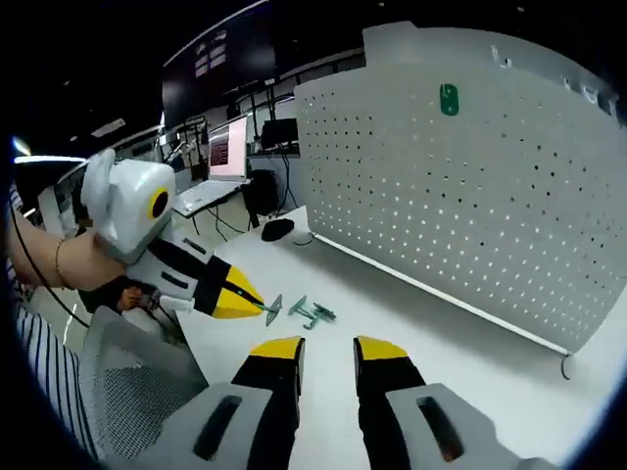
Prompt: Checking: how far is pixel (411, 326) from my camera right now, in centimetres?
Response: roughly 28.5 centimetres

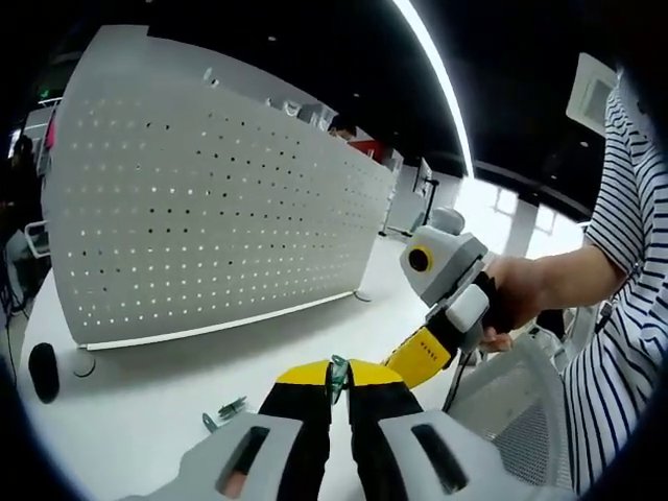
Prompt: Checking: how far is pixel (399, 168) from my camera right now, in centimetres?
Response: roughly 473.4 centimetres

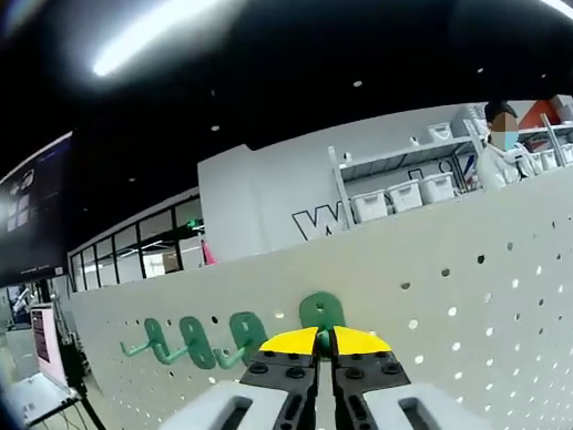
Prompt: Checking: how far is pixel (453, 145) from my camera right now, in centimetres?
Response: roughly 197.0 centimetres

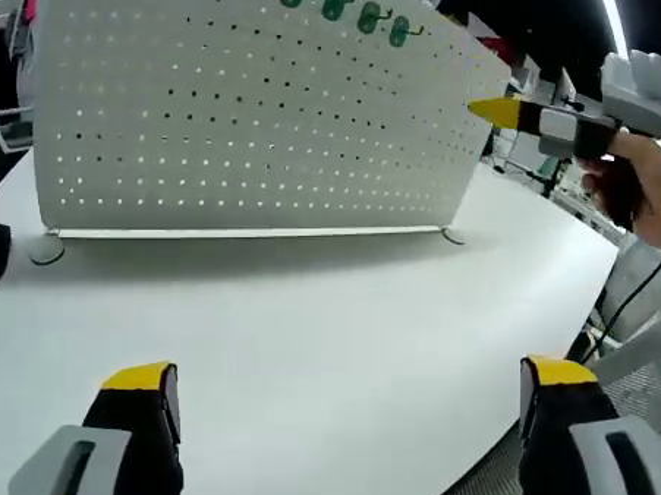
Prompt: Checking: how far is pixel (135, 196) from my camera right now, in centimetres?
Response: roughly 30.7 centimetres

